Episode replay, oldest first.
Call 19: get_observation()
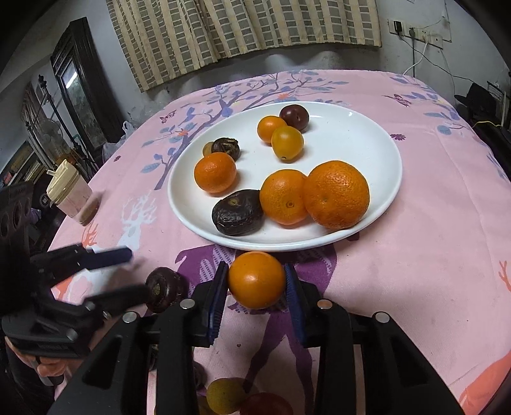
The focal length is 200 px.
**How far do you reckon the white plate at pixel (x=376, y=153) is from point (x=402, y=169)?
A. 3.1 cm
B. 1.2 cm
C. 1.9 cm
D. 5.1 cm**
D. 5.1 cm

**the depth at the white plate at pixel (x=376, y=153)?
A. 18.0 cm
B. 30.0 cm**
A. 18.0 cm

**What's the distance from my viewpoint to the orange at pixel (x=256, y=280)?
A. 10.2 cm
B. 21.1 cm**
A. 10.2 cm

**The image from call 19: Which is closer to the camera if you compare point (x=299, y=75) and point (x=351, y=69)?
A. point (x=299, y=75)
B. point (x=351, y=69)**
A. point (x=299, y=75)

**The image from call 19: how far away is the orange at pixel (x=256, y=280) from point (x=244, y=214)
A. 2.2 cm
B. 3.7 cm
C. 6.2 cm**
C. 6.2 cm

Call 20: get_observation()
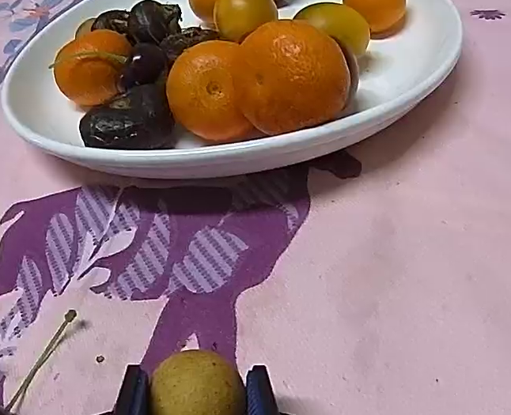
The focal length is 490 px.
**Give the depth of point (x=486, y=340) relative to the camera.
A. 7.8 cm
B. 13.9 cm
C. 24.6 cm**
B. 13.9 cm

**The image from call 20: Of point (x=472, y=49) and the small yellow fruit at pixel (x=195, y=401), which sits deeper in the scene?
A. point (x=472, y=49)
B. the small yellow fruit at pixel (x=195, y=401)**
A. point (x=472, y=49)

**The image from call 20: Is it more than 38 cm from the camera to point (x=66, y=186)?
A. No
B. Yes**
A. No

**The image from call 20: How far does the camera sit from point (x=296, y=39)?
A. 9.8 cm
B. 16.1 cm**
B. 16.1 cm

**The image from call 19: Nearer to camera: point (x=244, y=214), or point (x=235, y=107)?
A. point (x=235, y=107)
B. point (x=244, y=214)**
B. point (x=244, y=214)

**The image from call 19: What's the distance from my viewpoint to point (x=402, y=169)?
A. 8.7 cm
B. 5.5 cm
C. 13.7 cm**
C. 13.7 cm

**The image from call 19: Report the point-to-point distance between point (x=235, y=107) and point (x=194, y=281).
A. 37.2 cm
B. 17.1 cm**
A. 37.2 cm

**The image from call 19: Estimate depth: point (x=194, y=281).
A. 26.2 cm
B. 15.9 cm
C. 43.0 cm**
B. 15.9 cm

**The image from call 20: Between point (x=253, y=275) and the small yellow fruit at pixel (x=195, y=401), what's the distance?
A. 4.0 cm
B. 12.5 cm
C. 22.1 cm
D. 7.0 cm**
D. 7.0 cm

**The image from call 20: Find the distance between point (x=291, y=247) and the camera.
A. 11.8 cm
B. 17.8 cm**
B. 17.8 cm

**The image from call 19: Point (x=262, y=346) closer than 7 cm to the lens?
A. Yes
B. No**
B. No

